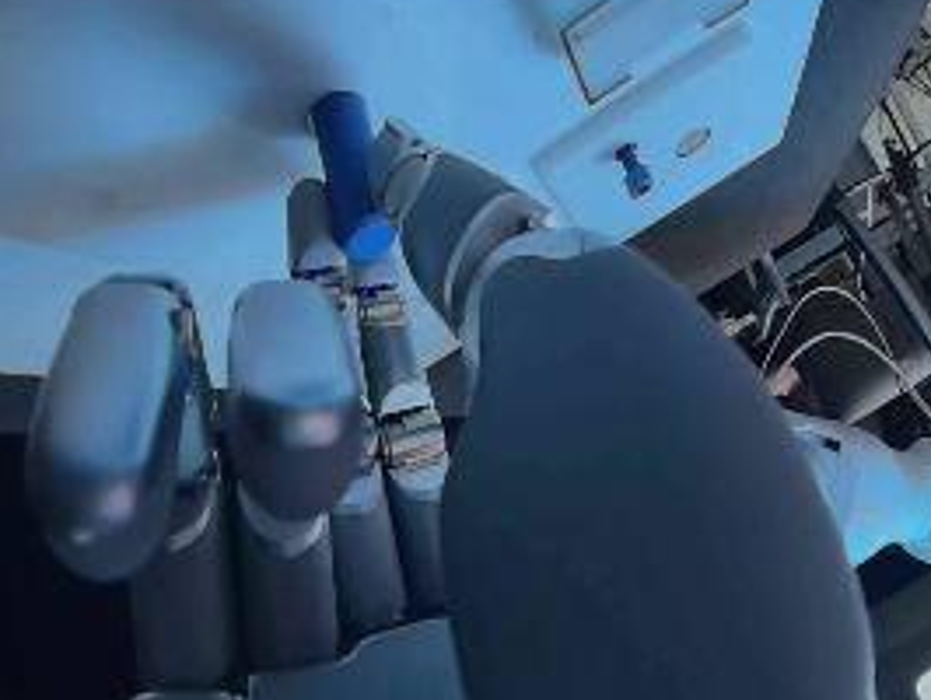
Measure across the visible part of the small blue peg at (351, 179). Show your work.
Actual span ≈ 4.2 cm
Opposite edges: (333, 92), (368, 256)
Apparent span = √((368 − 333)² + (256 − 92)²) = 168 px
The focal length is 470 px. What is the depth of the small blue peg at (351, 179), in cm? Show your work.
Depth = focal length × actual span ÷ apparent span = 470 × 4.2 ÷ 168 = 11.8 cm
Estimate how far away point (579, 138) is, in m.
0.203
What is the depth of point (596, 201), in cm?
25.8
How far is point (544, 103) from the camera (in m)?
0.179
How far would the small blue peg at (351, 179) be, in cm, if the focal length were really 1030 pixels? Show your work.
Depth = focal length × actual span ÷ apparent span = 1030 × 4.2 ÷ 168 = 25.8 cm
